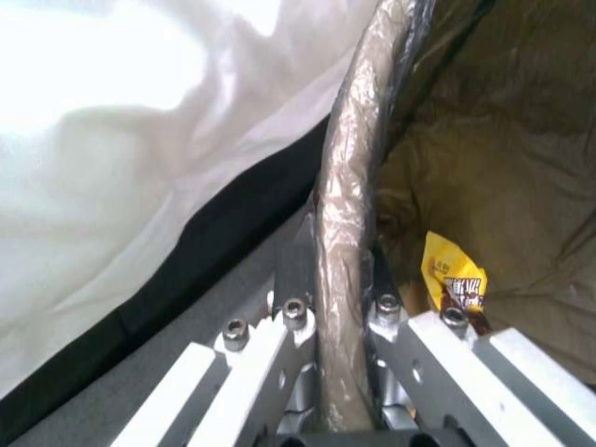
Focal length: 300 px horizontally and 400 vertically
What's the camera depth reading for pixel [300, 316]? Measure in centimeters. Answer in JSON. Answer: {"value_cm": 9.5}
